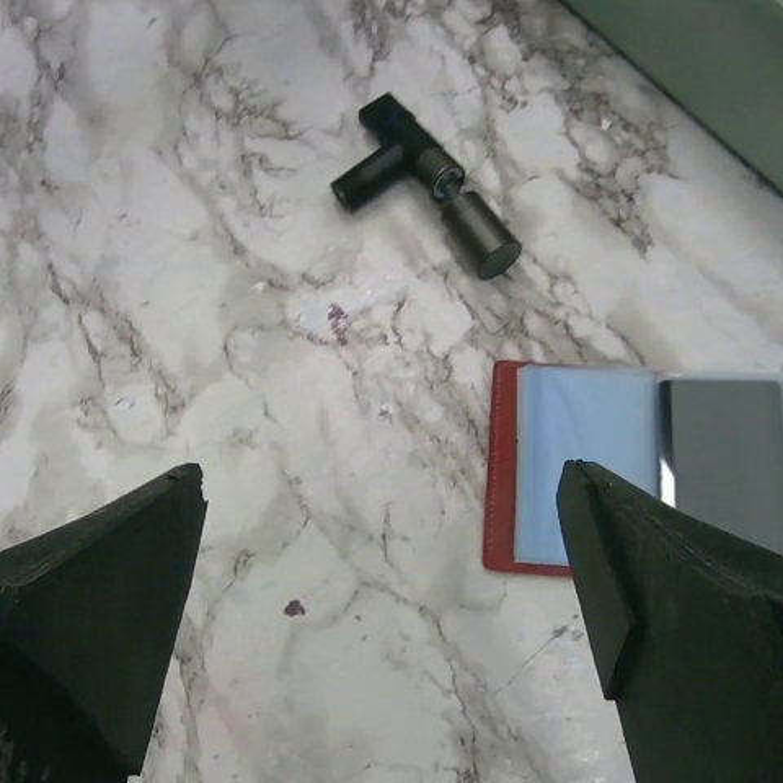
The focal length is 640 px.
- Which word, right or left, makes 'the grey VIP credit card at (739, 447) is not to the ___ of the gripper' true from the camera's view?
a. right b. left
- b.
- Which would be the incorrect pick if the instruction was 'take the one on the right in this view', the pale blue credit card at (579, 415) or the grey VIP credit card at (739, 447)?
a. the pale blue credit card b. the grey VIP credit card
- a.
